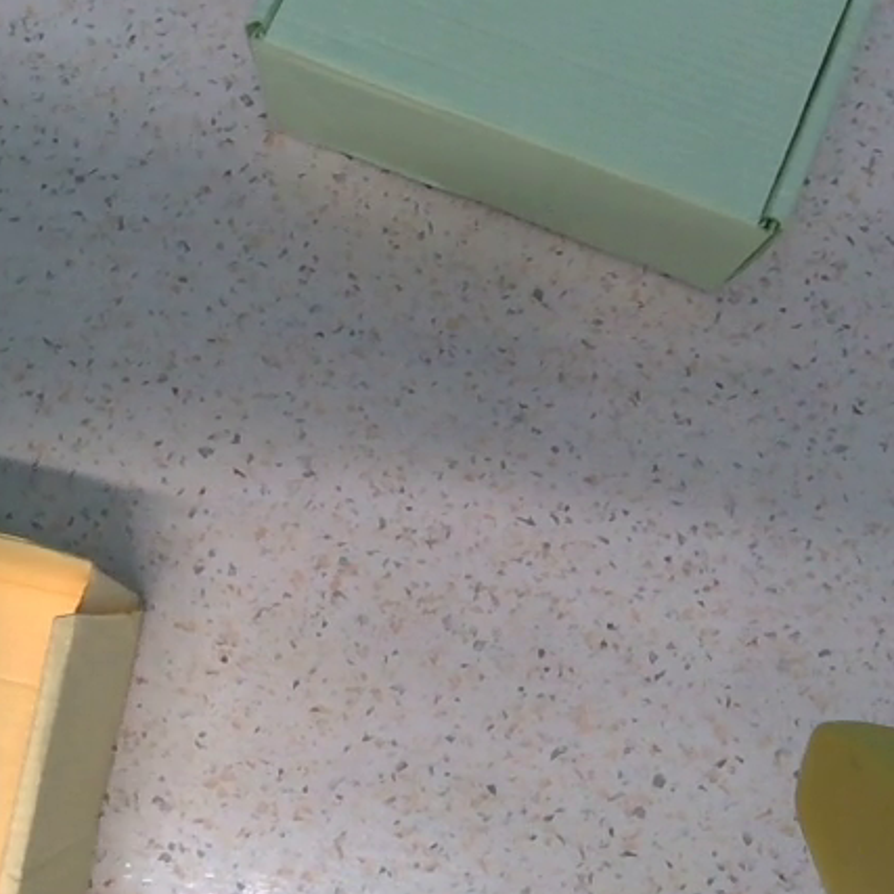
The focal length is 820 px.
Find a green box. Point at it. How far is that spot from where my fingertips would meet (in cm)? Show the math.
Where the fingertips would meet: at (390, 765), depth ≈ 9.3 cm
Green box: at (564, 76), depth ≈ 21.3 cm
Ahead = object depth − fingertip depth = 21.3 − 9.3 = 12.0 cm
Right of the fingertips ≈ 4.7 cm
Down from the fingertips ≈ -13.5 cm
Straight-line distance = √(ahead² + right² + down²) = √(12.0² + 4.7² + (-13.5)²) = 18.7 cm
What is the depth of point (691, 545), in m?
0.236
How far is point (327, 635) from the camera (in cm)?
23.7
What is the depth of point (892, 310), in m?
0.242
